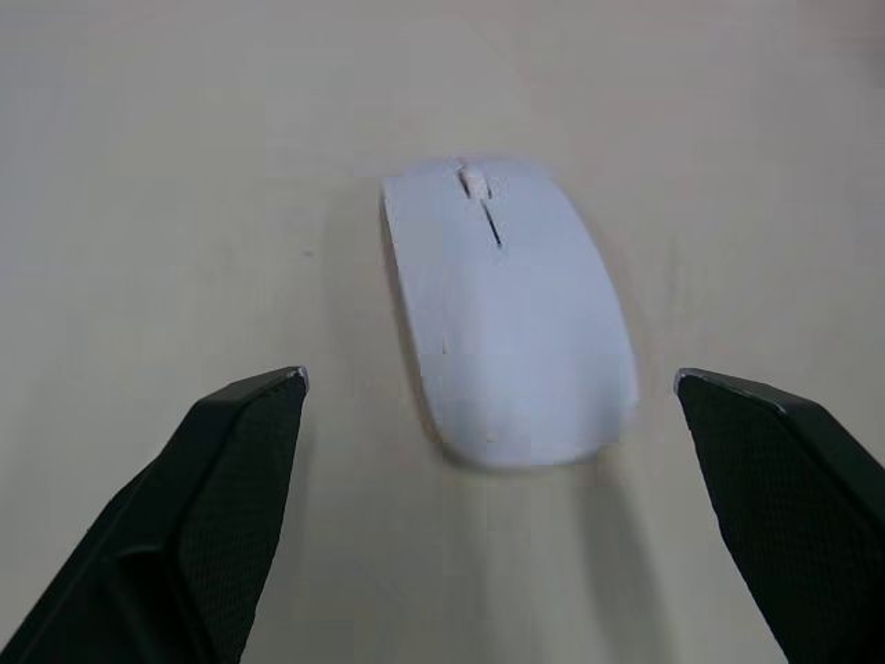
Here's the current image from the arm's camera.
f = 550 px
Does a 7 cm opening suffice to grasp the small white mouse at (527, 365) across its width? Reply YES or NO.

YES.

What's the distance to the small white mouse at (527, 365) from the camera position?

13 cm.

